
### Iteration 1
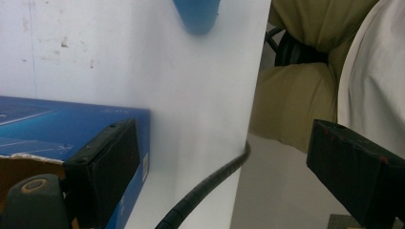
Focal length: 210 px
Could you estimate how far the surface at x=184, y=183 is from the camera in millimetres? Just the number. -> 322
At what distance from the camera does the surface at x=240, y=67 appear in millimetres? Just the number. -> 285
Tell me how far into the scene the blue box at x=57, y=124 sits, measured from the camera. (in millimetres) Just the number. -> 198

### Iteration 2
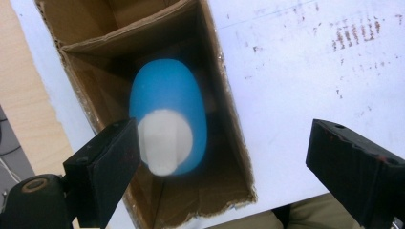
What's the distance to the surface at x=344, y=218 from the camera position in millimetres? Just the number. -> 473
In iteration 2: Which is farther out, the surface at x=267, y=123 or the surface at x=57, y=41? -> surface at x=267, y=123
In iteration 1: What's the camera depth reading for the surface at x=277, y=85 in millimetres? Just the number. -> 423
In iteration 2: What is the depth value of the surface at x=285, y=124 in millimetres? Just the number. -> 325
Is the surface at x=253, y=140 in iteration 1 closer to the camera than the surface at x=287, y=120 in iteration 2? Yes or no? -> No.
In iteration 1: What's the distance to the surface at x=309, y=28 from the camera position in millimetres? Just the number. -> 418
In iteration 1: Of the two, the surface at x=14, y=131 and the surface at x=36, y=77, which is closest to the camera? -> surface at x=14, y=131
